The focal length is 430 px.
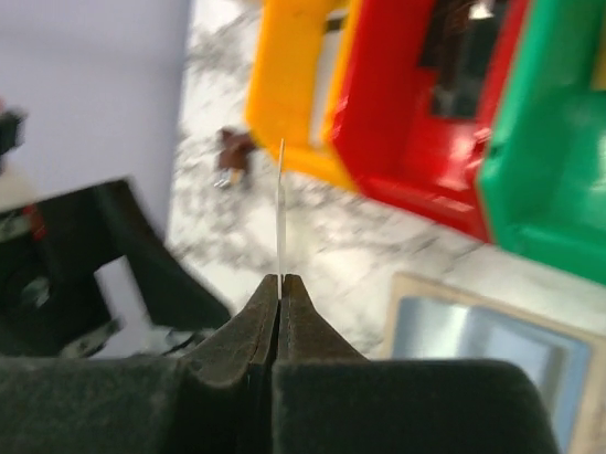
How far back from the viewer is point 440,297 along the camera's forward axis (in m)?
0.33

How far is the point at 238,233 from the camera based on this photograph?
0.56 meters

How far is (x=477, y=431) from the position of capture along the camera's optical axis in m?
0.03

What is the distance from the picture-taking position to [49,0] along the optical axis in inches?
23.39

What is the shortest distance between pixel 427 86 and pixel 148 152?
529 mm

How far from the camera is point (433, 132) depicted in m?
0.33

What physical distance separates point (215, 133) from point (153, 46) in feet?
0.71

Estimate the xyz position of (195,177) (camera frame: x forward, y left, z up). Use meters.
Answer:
(0.651, 0.161, 0.075)

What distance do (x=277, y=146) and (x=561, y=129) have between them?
0.818 feet

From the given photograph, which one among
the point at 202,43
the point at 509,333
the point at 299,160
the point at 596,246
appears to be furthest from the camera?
the point at 202,43

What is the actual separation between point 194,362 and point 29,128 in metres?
0.68

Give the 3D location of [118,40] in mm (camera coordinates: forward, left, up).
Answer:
(657, 282, 285)

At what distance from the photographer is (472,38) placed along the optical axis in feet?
0.96

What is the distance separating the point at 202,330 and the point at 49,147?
522 mm

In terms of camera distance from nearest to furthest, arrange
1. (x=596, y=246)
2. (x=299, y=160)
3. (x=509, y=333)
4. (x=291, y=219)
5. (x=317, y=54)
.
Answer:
1. (x=596, y=246)
2. (x=509, y=333)
3. (x=299, y=160)
4. (x=317, y=54)
5. (x=291, y=219)

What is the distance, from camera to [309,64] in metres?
0.42

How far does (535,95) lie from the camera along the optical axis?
0.712ft

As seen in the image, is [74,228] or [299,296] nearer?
[299,296]

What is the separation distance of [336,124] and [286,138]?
0.13 meters

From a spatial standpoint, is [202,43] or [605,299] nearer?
[605,299]

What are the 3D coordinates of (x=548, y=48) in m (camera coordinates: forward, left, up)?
(0.210, -0.120, 0.087)

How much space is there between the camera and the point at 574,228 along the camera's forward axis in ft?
0.80

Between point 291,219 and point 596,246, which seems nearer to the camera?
point 596,246
